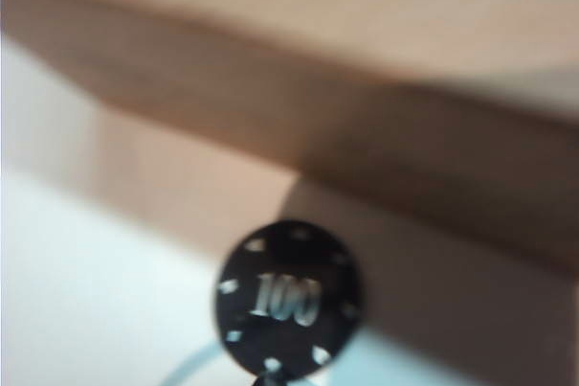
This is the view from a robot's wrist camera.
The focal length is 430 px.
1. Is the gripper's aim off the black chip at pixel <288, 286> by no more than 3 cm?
yep
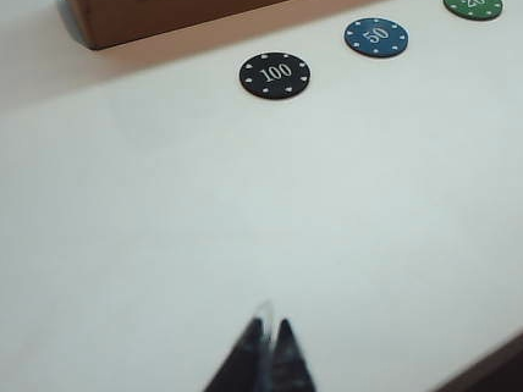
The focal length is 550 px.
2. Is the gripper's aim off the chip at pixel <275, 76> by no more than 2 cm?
nope
